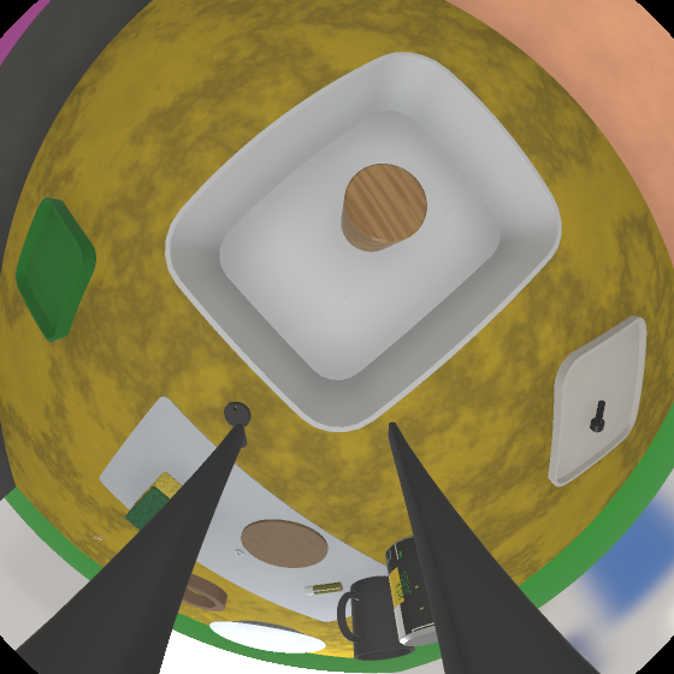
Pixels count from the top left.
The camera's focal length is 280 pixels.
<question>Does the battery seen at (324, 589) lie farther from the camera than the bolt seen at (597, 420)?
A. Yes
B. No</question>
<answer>A</answer>
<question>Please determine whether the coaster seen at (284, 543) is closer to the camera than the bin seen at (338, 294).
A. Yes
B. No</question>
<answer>B</answer>
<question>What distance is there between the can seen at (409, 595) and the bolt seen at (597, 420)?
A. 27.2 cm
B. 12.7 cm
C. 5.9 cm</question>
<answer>A</answer>
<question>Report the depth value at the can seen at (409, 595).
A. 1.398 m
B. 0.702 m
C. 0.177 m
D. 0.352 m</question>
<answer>C</answer>
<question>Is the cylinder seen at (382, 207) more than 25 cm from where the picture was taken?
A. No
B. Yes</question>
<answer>A</answer>
